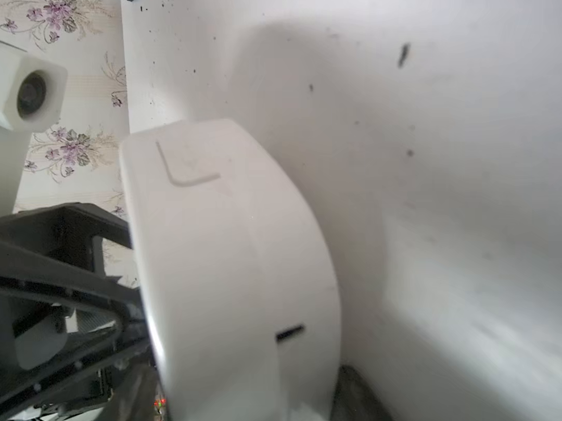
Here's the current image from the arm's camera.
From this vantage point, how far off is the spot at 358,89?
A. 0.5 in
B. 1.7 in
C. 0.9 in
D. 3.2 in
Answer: D
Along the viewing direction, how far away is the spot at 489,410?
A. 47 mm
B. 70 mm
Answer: B
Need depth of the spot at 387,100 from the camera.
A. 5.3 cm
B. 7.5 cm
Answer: B
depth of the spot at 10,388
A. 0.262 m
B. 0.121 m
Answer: B
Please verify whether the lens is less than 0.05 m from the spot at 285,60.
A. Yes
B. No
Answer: B
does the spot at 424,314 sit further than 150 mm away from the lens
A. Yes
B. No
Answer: B
